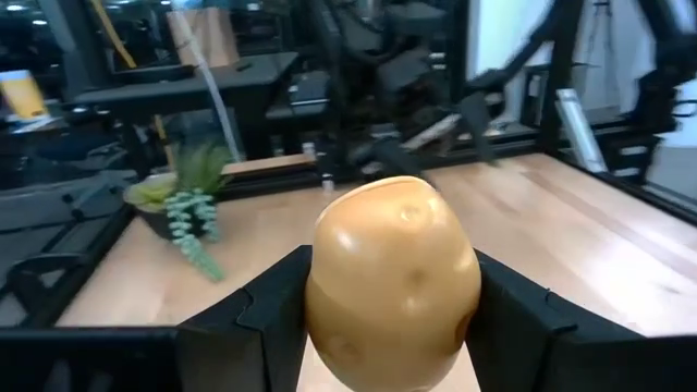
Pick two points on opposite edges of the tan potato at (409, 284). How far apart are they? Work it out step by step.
True size ~ 4.0 cm
Edge pixels: (306, 283), (480, 285)
Size in pixels = sqrt((480 - 306)**2 + (285 - 283)**2) = 174 px
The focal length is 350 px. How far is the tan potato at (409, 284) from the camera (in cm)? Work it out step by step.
Depth = focal length * true size / size in pixels = 350 * 4.0 / 174 = 8.0 cm
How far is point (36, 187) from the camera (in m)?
2.709
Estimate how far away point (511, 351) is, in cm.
6.9
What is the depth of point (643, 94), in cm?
66.1
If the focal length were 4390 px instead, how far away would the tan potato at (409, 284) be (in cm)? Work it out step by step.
Depth = focal length * true size / size in pixels = 4390 * 4.0 / 174 = 100.9 cm
